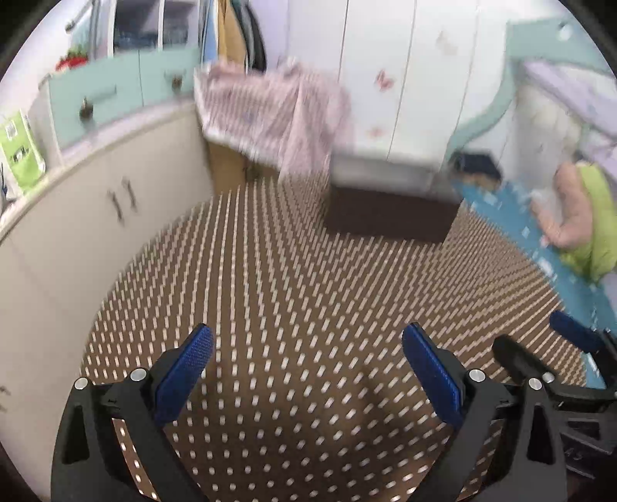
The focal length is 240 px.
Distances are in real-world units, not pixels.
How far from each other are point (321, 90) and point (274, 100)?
271 mm

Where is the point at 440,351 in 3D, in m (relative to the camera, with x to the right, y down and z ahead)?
(0.055, 0.039, 0.084)

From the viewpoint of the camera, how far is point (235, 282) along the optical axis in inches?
8.19

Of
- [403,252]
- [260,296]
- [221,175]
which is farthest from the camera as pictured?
[221,175]

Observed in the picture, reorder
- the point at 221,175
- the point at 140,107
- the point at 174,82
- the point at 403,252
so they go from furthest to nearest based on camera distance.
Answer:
the point at 221,175, the point at 174,82, the point at 140,107, the point at 403,252

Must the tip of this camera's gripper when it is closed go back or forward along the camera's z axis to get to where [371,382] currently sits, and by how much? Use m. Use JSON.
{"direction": "forward", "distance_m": 0.019}

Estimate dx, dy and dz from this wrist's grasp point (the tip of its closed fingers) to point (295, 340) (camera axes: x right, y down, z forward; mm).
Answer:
(-10, 27, 41)

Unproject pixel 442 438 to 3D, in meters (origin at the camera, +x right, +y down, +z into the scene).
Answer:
(0.094, 0.127, 0.113)

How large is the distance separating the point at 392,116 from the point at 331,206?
1419mm

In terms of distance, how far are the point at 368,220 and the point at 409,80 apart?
1.43 m

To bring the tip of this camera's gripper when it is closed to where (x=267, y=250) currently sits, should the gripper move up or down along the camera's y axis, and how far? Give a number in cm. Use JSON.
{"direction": "up", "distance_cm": 4.3}

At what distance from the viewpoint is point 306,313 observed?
19.0 cm

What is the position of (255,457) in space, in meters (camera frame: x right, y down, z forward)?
(-0.034, 0.124, 0.107)

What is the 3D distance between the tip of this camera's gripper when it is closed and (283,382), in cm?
5.6

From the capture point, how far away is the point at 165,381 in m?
0.07

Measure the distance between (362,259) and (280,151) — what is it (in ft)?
2.20

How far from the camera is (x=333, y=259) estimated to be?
0.24 m

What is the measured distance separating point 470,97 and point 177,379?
174.4 centimetres

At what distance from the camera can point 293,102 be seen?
68.7 cm

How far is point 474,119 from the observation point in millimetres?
1055

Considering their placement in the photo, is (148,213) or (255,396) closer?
(255,396)

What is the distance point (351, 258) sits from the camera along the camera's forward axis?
0.24 m

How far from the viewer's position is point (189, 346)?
3.46 inches

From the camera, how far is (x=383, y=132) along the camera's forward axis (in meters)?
1.34

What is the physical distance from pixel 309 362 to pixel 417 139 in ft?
5.22

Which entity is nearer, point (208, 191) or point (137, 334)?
point (137, 334)

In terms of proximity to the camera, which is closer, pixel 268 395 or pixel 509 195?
pixel 268 395
